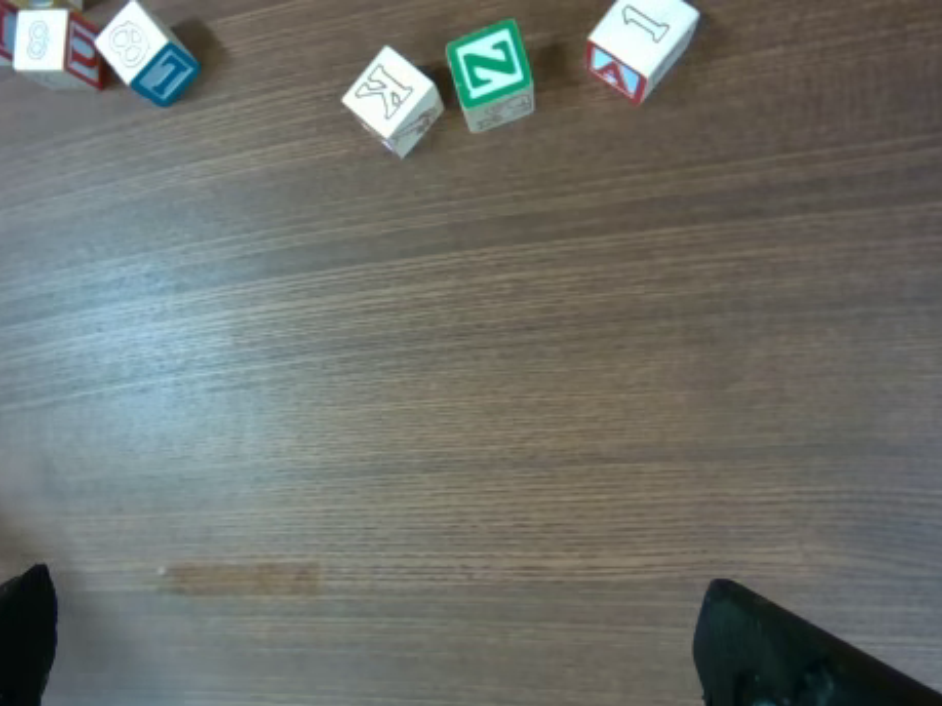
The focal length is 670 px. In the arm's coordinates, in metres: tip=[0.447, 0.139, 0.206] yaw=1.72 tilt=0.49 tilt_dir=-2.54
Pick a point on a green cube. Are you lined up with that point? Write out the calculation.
Green cube: at (489, 54)
Spot straight below the gripper: (484, 449)
Error right in the picture ≈ 0.004 m
Error up in the picture ≈ 0.164 m
Picture right, in the arm's axes = (cos(yaw), sin(yaw)) = (cos(1.72), sin(1.72)) = (-0.149, 0.989)
Picture up, in the arm's axes = (-sin(yaw), cos(yaw)) = (-0.989, -0.149)
Move = error right × picture right + error up × picture up = 0.004 × (-0.149, 0.989) + 0.164 × (-0.989, -0.149) = (-0.163, -0.020) m
Goal = tip + move = (0.447, 0.139) + (-0.163, -0.020) = (0.284, 0.119) m
Distance to move = √((-0.163)² + (-0.020)²) = 0.164 m
Lined up (within 0.02 m)? 0.164 ≥ 0.02, so no
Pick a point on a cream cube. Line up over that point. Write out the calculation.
Cream cube: at (393, 95)
Spot straight below the gripper: (484, 449)
Error right in the picture ≈ -0.036 m
Error up in the picture ≈ 0.152 m
Picture right, in the arm's axes = (cos(yaw), sin(yaw)) = (cos(1.72), sin(1.72)) = (-0.149, 0.989)
Picture up, in the arm's axes = (-sin(yaw), cos(yaw)) = (-0.989, -0.149)
Move = error right × picture right + error up × picture up = -0.036 × (-0.149, 0.989) + 0.152 × (-0.989, -0.149) = (-0.145, -0.058) m
Goal = tip + move = (0.447, 0.139) + (-0.145, -0.058) = (0.302, 0.081) m
Distance to move = √((-0.145)² + (-0.058)²) = 0.156 m
Lined up before the move (within 0.02 m)? 0.156 ≥ 0.02, so no
